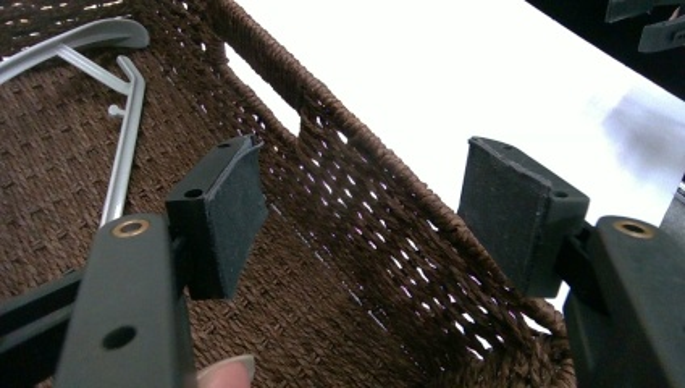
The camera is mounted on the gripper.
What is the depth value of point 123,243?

0.069m.

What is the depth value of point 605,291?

0.066m.

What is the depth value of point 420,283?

0.173m.

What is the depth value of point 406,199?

0.151m.

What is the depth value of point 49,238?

0.208m.

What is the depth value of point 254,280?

0.224m.

